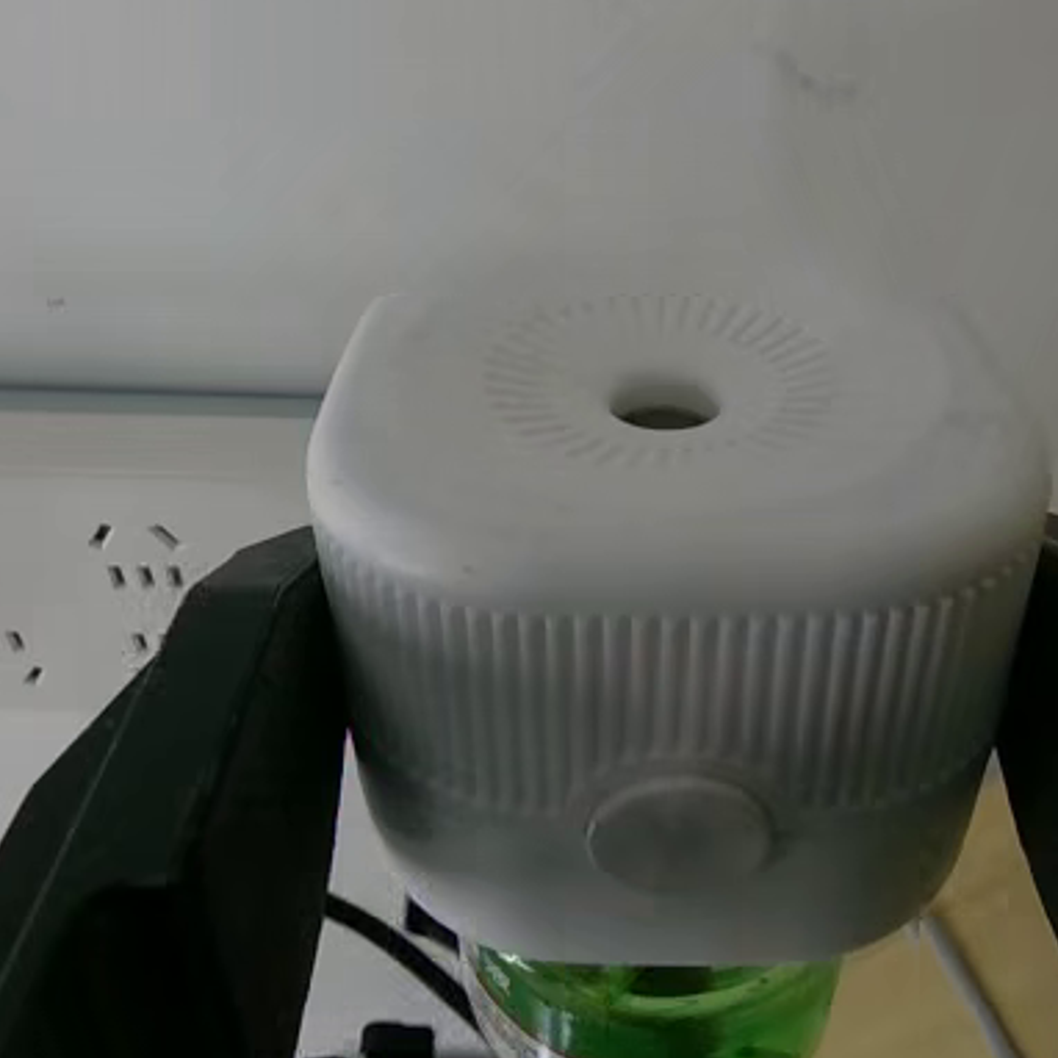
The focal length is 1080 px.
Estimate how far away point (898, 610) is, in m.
0.07
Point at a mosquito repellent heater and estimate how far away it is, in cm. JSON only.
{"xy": [677, 538], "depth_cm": 6.9}
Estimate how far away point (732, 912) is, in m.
0.08
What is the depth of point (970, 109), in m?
0.18
